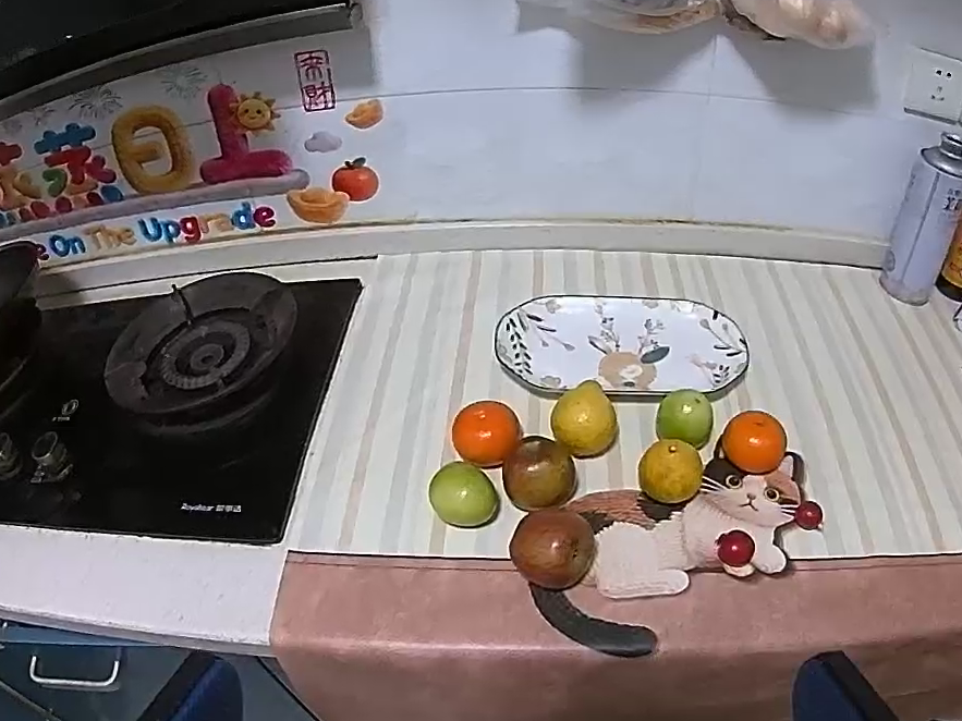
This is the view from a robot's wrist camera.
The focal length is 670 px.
Prompt: If the camera turned away from the oval patterned plate at 634,346 by mistake, from which edge of the view would the oval patterned plate at 634,346 leave, right or left? Return JSON.
Response: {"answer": "right"}

Prompt: Which side of centre would the oval patterned plate at 634,346 appear on in a copy of this photo wrongly mirrored left-to-right once, left or right? Return JSON.
Response: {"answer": "left"}

